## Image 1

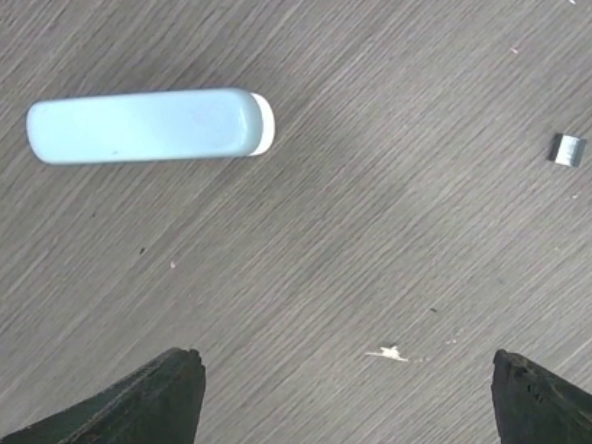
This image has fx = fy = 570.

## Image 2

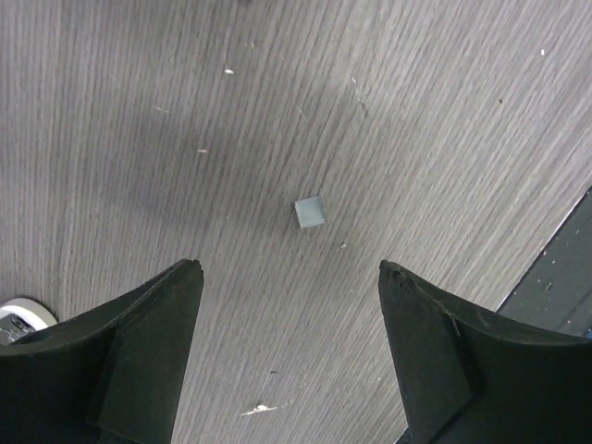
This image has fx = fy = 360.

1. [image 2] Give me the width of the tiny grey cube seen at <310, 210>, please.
1.3cm
